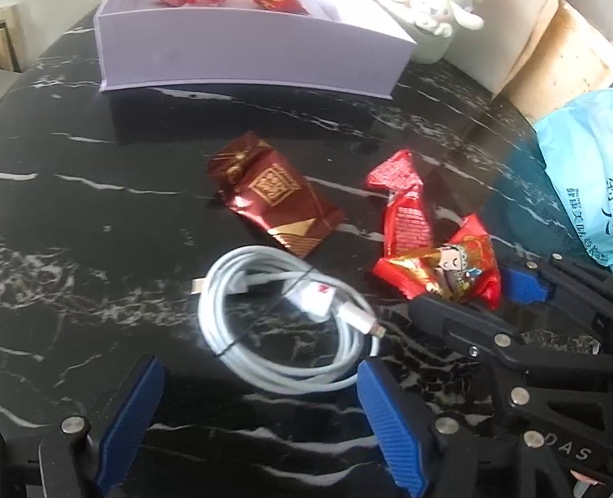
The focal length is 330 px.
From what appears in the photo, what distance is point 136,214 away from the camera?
142 millimetres

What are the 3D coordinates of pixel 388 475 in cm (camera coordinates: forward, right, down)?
(12.1, 4.2, 10.3)

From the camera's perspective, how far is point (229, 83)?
0.205m

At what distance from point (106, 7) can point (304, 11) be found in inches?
8.58

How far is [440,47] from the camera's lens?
0.935ft

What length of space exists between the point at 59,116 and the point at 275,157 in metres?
0.148

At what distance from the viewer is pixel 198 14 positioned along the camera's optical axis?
0.150m

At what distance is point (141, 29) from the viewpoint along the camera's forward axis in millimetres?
145

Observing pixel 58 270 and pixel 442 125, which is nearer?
pixel 58 270

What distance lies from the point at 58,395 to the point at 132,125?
153 mm

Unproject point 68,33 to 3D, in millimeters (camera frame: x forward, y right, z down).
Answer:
(200, -217, -217)

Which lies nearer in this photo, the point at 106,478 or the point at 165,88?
the point at 106,478

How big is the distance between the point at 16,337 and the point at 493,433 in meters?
0.253

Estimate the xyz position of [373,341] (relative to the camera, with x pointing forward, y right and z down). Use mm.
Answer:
(134, 30, 39)

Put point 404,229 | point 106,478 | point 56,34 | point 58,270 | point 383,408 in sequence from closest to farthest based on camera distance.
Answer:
1. point 106,478
2. point 383,408
3. point 58,270
4. point 404,229
5. point 56,34

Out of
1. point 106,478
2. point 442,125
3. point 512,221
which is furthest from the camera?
point 442,125

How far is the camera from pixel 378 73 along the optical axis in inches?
8.90

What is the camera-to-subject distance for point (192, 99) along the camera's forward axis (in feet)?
0.617

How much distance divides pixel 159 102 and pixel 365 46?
147 mm

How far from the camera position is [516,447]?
0.212ft

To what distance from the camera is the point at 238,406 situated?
11.8cm

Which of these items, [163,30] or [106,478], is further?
[163,30]

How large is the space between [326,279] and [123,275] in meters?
0.090
